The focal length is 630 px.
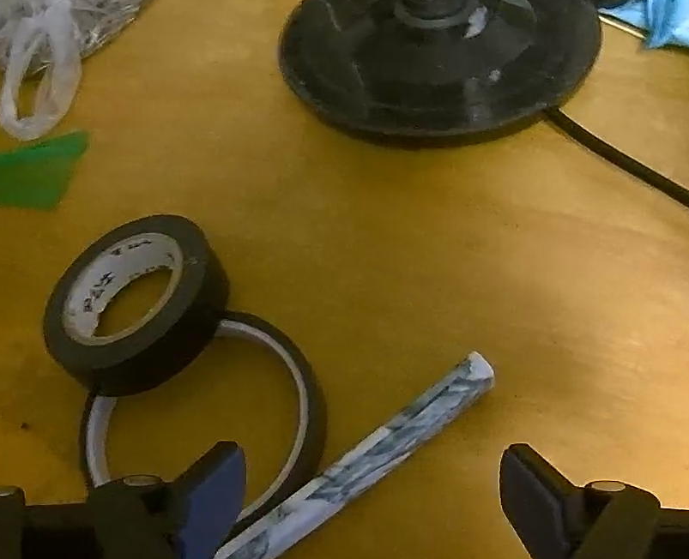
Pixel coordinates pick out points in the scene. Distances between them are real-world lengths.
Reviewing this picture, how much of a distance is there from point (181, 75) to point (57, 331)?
166 millimetres

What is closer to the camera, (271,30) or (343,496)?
(343,496)

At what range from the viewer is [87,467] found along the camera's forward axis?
207mm

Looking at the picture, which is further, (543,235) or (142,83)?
(142,83)

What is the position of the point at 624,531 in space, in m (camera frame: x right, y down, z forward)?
(0.039, 0.035, 0.079)

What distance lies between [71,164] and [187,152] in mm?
68

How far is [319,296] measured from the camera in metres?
0.24

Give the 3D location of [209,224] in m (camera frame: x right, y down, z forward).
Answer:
(-0.056, -0.023, 0.266)

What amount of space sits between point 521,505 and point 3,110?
1.091ft

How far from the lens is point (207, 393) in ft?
0.73

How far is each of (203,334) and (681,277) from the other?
17.0 centimetres

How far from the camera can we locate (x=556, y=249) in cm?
22.5

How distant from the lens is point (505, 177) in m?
0.25

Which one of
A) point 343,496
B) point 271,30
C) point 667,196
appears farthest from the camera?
point 271,30

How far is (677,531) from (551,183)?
17.5 cm

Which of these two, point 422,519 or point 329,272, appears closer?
point 422,519

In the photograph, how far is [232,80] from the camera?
313mm

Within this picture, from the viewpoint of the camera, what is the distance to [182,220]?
0.24 metres

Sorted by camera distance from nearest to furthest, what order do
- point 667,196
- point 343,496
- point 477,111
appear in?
1. point 343,496
2. point 667,196
3. point 477,111

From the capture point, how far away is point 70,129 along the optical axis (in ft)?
1.07

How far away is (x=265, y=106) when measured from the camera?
29.7cm

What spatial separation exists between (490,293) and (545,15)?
0.14 m

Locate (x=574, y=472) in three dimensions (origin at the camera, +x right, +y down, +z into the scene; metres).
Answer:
(0.071, 0.059, 0.184)
